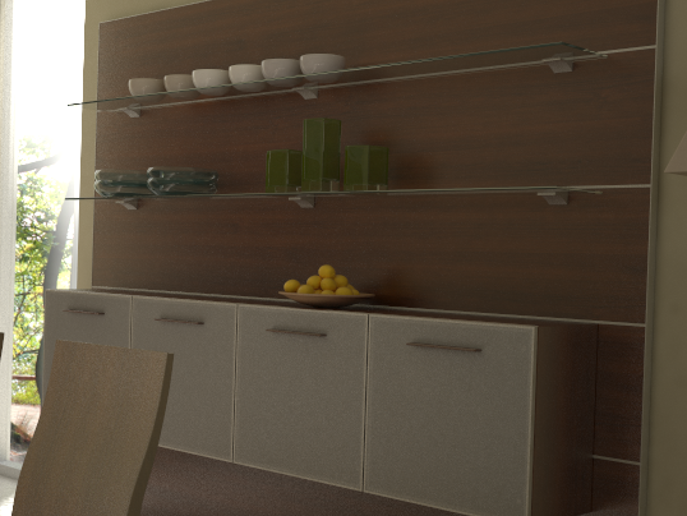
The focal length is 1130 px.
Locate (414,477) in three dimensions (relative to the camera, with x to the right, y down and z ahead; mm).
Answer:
(216, 669, 3454)

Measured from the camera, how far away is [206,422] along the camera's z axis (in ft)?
13.5

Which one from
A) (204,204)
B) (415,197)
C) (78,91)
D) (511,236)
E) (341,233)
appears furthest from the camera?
(78,91)

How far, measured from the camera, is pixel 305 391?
12.4 feet

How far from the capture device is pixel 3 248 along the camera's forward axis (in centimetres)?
601

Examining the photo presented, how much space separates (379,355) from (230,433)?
761 mm

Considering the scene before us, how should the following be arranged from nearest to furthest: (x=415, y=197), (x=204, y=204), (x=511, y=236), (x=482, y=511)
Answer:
(x=482, y=511) < (x=511, y=236) < (x=415, y=197) < (x=204, y=204)

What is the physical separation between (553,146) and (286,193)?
958 millimetres

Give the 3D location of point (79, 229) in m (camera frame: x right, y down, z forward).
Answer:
(-1.25, -0.14, 5.33)

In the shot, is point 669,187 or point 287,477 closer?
point 669,187

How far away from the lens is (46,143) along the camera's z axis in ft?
18.9

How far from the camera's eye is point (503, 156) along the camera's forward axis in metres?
3.68

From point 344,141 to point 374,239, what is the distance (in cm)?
39

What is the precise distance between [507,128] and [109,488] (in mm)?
2012

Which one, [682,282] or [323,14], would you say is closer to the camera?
[682,282]

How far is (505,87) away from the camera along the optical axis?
3681mm

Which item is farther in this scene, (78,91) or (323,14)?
(78,91)

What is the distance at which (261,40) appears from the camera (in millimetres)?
4458

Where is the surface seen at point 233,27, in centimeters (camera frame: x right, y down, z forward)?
(-45, -93, 457)

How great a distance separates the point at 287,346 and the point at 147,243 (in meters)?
1.32

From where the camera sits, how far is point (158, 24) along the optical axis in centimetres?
489

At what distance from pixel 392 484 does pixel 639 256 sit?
1.02m

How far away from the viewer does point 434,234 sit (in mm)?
3858
